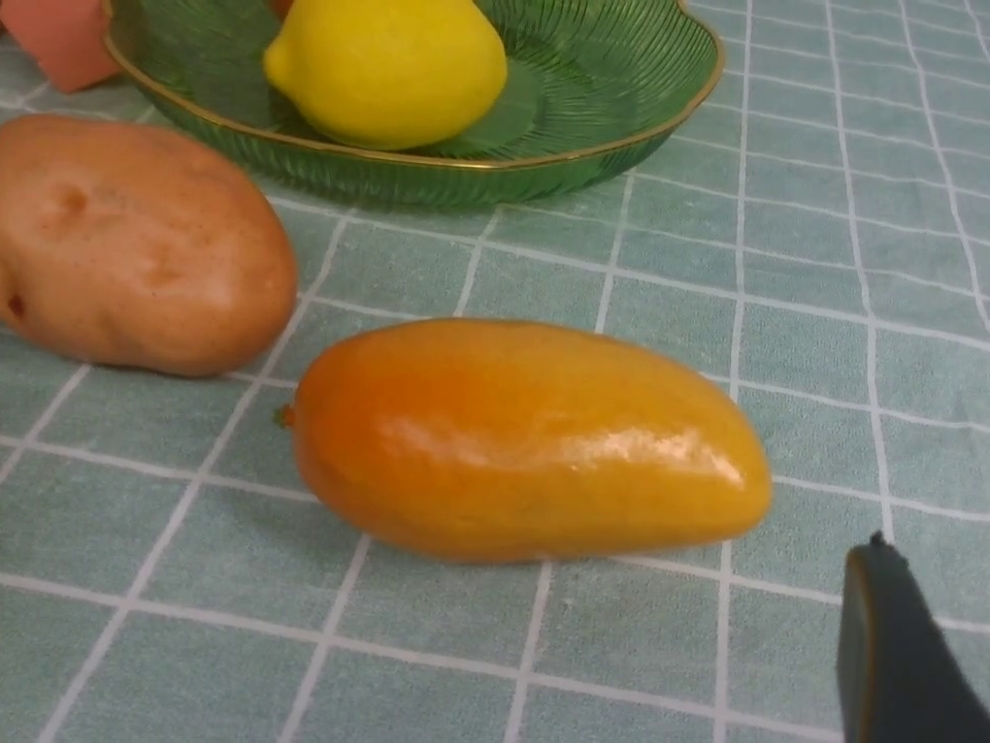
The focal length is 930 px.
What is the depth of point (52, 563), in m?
0.226
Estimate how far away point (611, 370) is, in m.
0.226
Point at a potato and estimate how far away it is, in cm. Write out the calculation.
Position in the image: (113, 240)
Edge pixels: (100, 364), (136, 124)
Apparent size = √((136 - 100)² + (364 - 124)²) = 243 px
Real size ≈ 6.6 cm
Depth = focal length · real size / apparent size = 930 · 6.6 / 243 = 25.3 cm
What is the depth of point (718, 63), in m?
0.387
